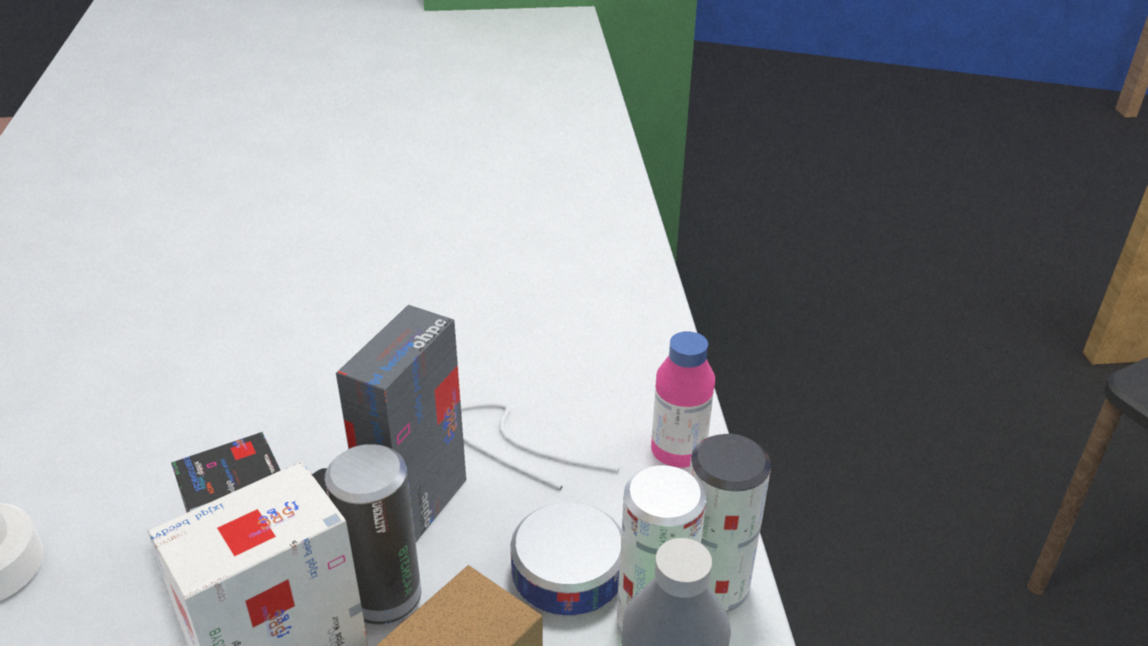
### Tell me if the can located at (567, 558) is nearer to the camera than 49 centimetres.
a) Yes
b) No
b

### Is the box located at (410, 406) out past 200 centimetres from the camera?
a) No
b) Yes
a

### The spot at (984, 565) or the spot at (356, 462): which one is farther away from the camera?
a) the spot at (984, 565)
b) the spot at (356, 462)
a

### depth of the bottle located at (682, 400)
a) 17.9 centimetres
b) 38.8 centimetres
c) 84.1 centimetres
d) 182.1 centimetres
c

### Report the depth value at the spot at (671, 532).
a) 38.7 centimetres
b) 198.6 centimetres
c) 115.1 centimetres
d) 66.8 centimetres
d

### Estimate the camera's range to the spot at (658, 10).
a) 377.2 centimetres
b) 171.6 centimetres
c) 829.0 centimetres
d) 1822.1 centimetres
b

